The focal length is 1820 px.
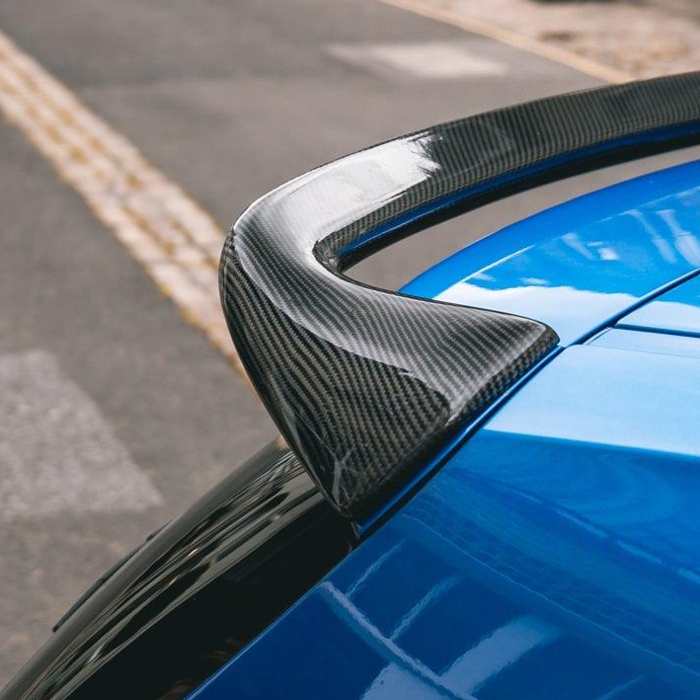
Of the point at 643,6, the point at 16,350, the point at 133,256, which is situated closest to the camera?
the point at 16,350

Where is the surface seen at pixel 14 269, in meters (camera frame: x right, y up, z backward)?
(-1.30, 0.31, -7.05)

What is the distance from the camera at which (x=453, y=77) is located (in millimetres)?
11553

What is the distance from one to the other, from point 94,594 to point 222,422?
3.76 m

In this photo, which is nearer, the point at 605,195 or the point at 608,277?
the point at 608,277

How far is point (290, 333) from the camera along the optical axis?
115 centimetres

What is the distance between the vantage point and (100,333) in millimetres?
6252

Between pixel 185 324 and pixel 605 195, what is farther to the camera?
pixel 185 324

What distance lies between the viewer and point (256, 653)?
3.69 ft

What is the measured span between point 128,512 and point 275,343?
358 cm

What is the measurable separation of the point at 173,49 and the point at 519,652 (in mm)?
11897

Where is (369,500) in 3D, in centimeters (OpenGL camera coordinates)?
(1, -9, -105)

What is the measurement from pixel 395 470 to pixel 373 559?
2.3 inches

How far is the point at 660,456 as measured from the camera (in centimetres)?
97

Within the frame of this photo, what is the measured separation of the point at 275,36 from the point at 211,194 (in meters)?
5.11

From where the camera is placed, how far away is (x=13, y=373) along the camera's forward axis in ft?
19.0

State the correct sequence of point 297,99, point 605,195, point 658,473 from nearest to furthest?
point 658,473 < point 605,195 < point 297,99

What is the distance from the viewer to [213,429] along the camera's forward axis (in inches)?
207

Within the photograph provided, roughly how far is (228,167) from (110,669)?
7.69 meters

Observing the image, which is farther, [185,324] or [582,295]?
[185,324]

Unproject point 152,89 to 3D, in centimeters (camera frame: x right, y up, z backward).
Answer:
(-120, 159, -1110)

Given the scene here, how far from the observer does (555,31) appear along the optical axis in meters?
13.5

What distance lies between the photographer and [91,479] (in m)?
4.91
